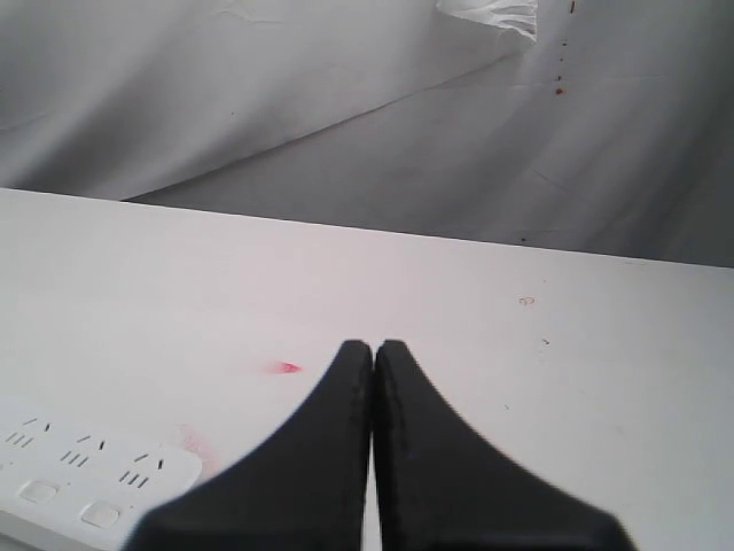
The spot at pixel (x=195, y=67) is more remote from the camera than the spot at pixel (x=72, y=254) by 31.9 centimetres.
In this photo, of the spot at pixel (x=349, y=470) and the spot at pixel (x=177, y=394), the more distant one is the spot at pixel (x=177, y=394).
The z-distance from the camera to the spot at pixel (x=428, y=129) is 94.2 centimetres.
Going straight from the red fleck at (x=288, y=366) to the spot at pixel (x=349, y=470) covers 39.3 centimetres.
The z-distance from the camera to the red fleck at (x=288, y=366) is 45.1 centimetres.
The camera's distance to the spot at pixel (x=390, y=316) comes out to 52.4 centimetres.
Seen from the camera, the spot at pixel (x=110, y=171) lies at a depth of 105.4 centimetres.
